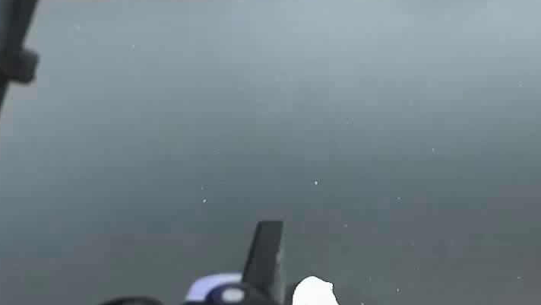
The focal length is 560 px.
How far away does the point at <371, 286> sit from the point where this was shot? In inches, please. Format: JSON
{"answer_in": 24.7}
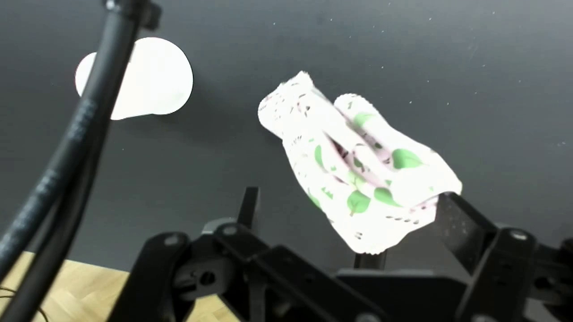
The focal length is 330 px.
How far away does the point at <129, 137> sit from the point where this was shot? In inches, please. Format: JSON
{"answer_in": 16.9}
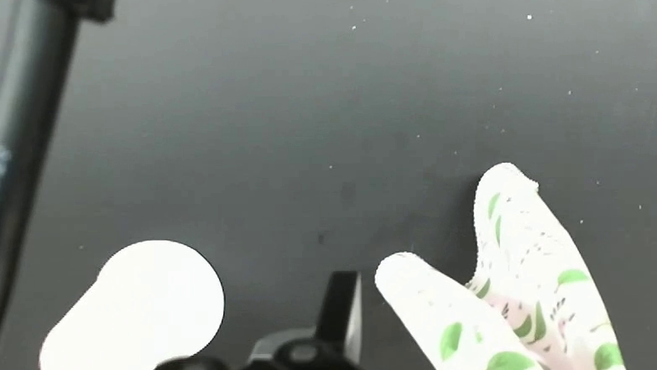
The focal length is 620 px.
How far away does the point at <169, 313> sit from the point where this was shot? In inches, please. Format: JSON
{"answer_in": 17.4}
